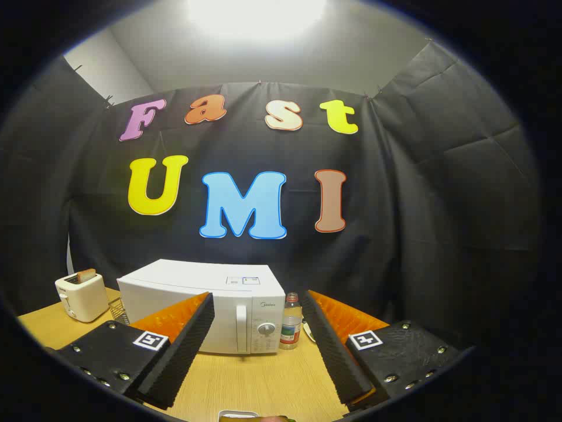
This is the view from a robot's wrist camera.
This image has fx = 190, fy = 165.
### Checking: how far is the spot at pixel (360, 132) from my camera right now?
86.9 cm.

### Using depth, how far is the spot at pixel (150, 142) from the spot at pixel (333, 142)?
92.6 cm.

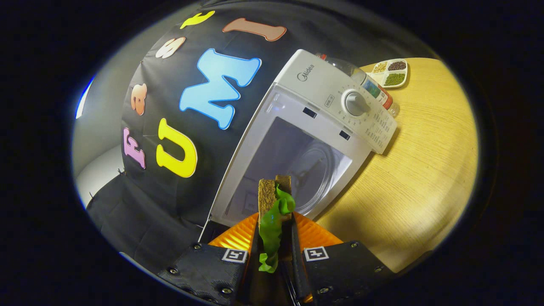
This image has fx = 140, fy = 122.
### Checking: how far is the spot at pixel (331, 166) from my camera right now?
25.2 cm.

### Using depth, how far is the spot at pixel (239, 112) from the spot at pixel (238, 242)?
52.8 cm.

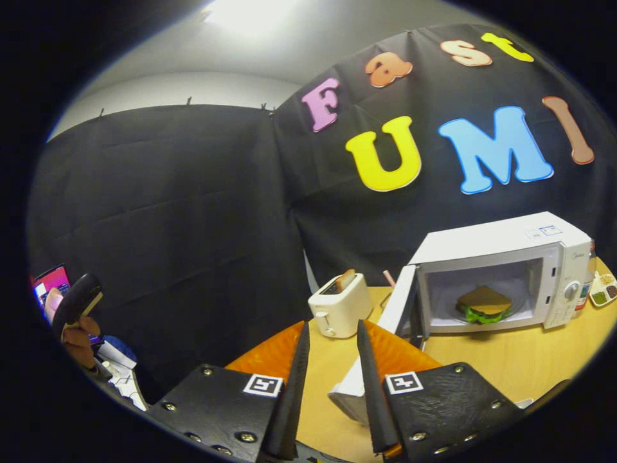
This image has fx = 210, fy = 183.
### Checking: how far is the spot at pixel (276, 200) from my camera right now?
112.1 cm.

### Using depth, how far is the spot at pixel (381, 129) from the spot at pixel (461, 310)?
79.6 cm.

